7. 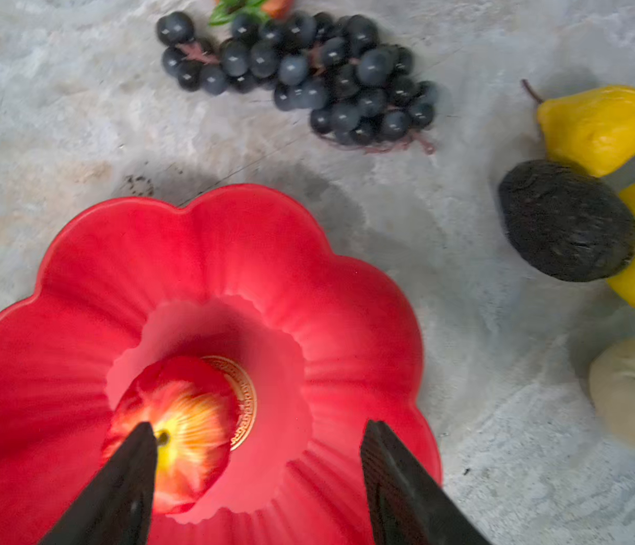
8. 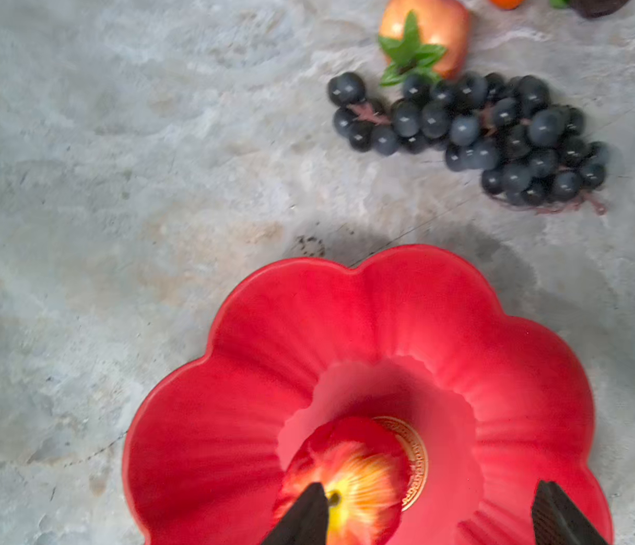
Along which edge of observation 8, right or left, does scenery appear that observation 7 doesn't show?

left

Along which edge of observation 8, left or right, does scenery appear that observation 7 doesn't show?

left

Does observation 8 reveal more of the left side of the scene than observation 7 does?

yes

